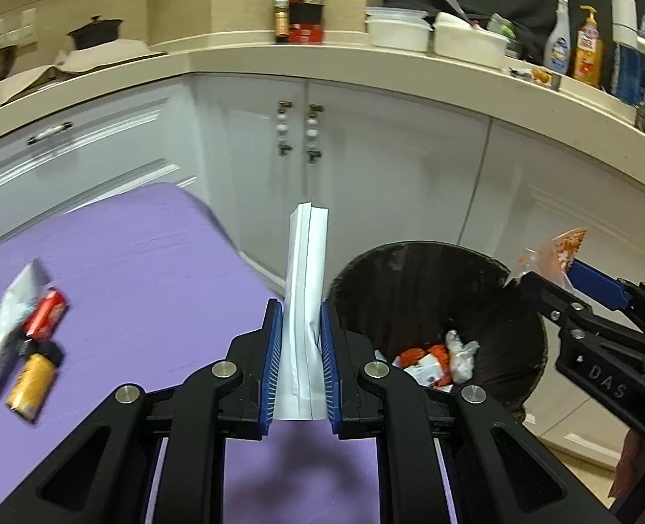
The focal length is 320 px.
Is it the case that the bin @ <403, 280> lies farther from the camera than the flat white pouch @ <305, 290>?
Yes
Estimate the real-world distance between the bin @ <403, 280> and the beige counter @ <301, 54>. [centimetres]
41.4
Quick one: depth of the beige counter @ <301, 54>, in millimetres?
464
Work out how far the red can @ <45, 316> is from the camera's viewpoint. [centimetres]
18.4
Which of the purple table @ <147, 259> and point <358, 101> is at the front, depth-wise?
purple table @ <147, 259>
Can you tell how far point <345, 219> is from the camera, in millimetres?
647
